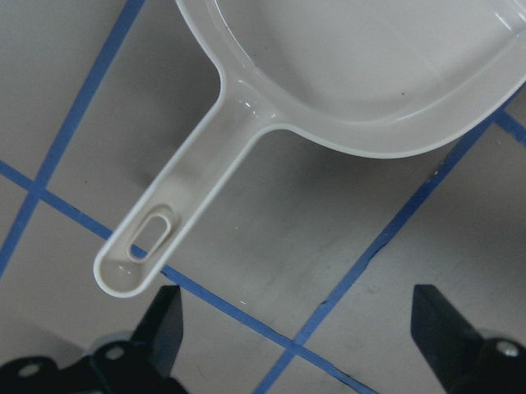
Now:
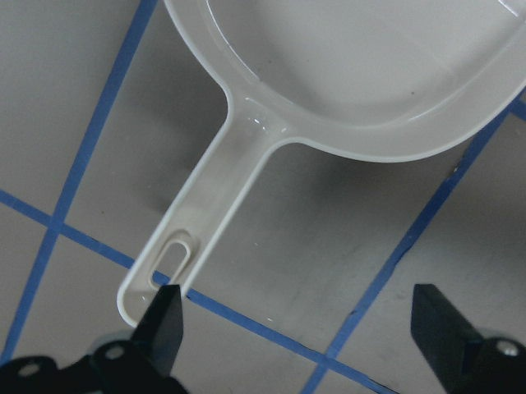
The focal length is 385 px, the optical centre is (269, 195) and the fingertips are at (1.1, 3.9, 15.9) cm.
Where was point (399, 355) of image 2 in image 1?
[364, 346]
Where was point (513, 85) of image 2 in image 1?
[499, 95]
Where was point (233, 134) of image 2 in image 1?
[223, 114]
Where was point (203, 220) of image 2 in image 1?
[186, 197]
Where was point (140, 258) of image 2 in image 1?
[120, 227]
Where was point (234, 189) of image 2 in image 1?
[219, 169]
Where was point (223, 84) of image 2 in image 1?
[219, 65]
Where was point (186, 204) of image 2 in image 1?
[170, 180]
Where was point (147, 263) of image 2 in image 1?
[126, 234]
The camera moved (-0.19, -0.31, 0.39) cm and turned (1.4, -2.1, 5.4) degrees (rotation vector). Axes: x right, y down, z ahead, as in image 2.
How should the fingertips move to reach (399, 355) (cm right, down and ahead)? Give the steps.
Match in image 1: (364, 346)
Lens distortion: small
Corrected for the turn = (364, 346) rotated by (-1.4, 2.1, -5.4) degrees = (395, 348)
Parallax in y = 348 - 355 = -7 px, too small to triangulate
Depth by eye ≈ 31.0 cm
Right of the camera = (x - centre x) × depth / focal length = (399 - 269) × 31.0 / 385 = 10.5 cm
Down from the camera = (y - centre y) × depth / focal length = (355 - 195) × 31.0 / 385 = 12.9 cm
Offset = (right, down, depth) - fingertips = (10.5, 12.9, 31.0) - (1.1, 3.9, 15.9) = (9.4, 9.0, 15.1) cm
Between the fingers? no
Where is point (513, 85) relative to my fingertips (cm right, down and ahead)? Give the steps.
Match in image 1: (499, 95)
Lens distortion: small
Corrected for the turn = (499, 95) rotated by (-1.4, 2.1, -5.4) degrees = (507, 81)
Parallax in x = 507 - 513 = -6 px, too small to triangulate
Depth by eye ≈ 21.2 cm
Right of the camera = (x - centre x) × depth / focal length = (513 - 269) × 21.2 / 385 = 13.4 cm
Down from the camera = (y - centre y) × depth / focal length = (85 - 195) × 21.2 / 385 = -6.1 cm
Offset = (right, down, depth) - fingertips = (13.4, -6.1, 21.2) - (1.1, 3.9, 15.9) = (12.3, -10.0, 5.3) cm
Between the fingers? no
